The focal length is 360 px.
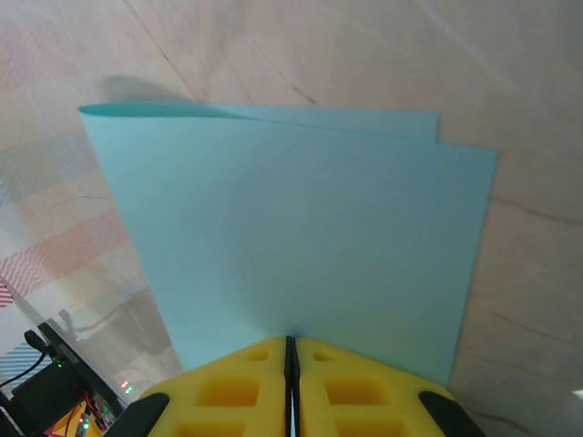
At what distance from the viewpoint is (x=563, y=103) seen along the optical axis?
37 mm

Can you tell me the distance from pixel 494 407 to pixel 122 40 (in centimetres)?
10.5

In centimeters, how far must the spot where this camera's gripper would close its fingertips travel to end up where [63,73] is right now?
10.5

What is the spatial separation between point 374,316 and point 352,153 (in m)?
0.033

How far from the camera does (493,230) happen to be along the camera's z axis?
4.8 centimetres

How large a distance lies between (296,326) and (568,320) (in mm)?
55

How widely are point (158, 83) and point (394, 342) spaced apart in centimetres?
7.4

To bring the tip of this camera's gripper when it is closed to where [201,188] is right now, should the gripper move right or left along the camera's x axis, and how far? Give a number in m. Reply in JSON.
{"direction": "left", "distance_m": 0.021}

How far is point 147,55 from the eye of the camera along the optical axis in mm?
77

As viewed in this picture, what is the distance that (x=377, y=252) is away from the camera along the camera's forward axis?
62 millimetres

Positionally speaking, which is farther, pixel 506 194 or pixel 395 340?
pixel 395 340

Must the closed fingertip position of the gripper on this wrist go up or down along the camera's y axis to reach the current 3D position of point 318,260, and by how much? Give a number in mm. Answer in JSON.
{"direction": "up", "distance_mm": 27}

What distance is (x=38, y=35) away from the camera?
0.104 m

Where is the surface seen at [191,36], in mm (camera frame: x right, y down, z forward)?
(-18, -34, 66)

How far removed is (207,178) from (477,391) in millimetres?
67

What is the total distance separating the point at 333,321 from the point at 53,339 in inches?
20.53

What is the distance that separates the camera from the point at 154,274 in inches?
4.77

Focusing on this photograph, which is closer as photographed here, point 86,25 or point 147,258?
point 86,25

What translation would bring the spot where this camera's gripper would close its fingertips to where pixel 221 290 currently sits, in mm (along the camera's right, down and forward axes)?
(-20, -15, 7)

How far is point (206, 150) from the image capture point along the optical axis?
75 mm

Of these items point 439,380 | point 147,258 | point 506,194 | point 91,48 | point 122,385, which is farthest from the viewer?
point 122,385

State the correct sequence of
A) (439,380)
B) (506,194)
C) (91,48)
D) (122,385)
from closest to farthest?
(506,194)
(439,380)
(91,48)
(122,385)

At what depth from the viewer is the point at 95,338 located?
0.292 metres

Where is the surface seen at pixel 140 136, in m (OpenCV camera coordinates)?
(-0.035, -0.020, 0.086)

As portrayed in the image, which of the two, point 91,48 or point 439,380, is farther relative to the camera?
point 91,48

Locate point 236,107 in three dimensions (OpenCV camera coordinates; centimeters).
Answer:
(-1.0, -2.1, 6.7)

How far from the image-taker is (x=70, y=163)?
138 millimetres
